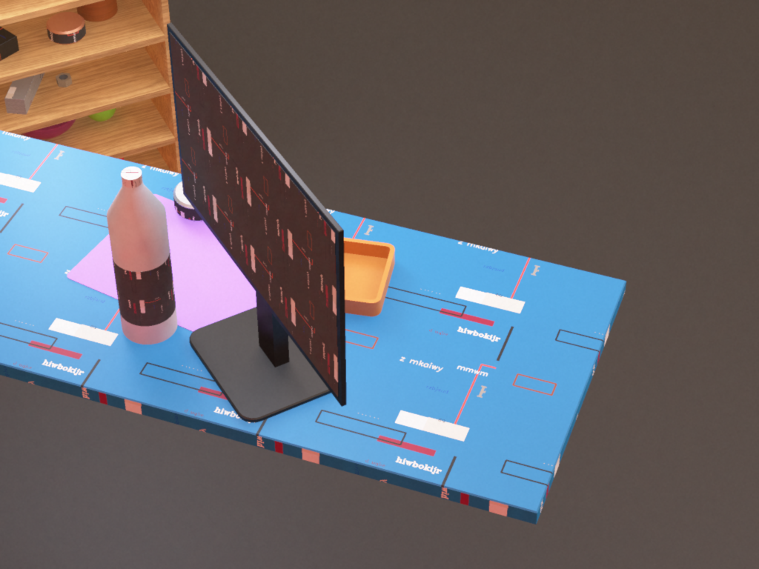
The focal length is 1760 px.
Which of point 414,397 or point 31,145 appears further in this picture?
point 31,145

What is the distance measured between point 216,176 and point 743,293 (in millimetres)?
1746

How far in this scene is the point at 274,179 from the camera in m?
2.386

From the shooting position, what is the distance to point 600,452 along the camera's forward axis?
3635mm

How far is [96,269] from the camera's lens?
2.887m

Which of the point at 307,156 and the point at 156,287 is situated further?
the point at 307,156

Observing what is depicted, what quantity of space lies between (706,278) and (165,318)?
5.493 ft

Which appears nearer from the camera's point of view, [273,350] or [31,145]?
[273,350]

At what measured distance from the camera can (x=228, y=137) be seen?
249.8 centimetres

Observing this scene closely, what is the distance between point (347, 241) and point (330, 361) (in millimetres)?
495

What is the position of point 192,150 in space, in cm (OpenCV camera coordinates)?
(-28.4, -20.4, 267.2)

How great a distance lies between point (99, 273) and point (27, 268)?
0.120m

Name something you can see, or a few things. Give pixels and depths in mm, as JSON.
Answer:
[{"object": "bottle", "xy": [141, 261], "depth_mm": 2642}]

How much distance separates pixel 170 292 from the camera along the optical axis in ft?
8.934

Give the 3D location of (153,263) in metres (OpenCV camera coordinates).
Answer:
(-0.339, -0.032, 2.652)

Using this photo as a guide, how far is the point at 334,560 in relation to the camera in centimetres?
342.9

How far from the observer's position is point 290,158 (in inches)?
170.54

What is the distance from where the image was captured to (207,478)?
140.95 inches
